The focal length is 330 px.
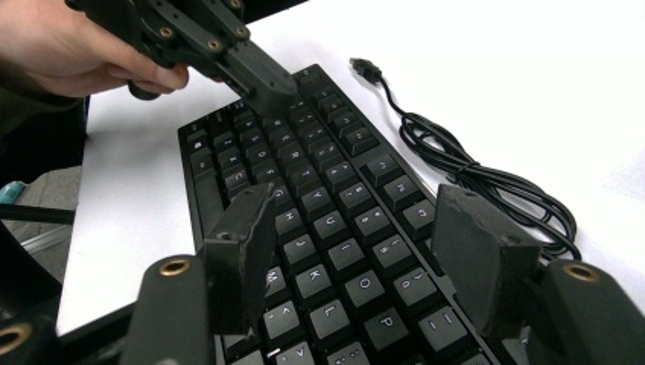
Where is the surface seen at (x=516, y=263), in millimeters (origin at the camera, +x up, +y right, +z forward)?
(-17, 40, 67)

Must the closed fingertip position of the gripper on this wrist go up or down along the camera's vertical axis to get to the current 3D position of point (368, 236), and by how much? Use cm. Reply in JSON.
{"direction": "down", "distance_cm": 1.9}

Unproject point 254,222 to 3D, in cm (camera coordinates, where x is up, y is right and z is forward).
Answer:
(-1.0, -1.6, 7.8)

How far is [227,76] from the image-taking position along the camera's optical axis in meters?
0.178

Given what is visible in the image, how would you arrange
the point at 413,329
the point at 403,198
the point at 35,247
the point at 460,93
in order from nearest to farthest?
the point at 413,329
the point at 403,198
the point at 460,93
the point at 35,247

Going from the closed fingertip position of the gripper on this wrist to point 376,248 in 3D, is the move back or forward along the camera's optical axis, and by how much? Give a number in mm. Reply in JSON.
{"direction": "forward", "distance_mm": 41}

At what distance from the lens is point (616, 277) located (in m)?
0.143

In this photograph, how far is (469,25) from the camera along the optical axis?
29.9 centimetres

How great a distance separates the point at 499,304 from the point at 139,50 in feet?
0.654

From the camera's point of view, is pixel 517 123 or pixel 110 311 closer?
pixel 110 311

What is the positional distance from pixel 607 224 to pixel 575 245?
0.029m

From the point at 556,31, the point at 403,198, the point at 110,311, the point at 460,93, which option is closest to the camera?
the point at 403,198

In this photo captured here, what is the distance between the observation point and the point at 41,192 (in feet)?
4.811

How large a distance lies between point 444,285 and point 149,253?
176mm

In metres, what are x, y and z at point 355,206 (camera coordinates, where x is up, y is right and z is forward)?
(-0.012, 0.017, 0.172)

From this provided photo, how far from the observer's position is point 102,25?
0.567ft

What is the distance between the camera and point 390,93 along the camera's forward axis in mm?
242

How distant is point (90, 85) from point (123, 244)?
4.47 inches

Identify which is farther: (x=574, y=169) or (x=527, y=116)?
(x=527, y=116)

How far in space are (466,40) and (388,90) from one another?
101 mm

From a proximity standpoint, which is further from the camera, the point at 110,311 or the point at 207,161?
the point at 207,161

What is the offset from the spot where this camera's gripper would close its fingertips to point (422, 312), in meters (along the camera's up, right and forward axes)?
(-0.046, 0.032, 0.021)

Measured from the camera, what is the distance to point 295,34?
1.204 feet

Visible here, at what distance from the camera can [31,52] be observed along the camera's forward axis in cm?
19.4

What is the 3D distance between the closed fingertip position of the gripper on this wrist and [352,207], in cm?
6.0

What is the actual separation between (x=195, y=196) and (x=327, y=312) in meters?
0.122

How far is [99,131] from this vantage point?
322mm
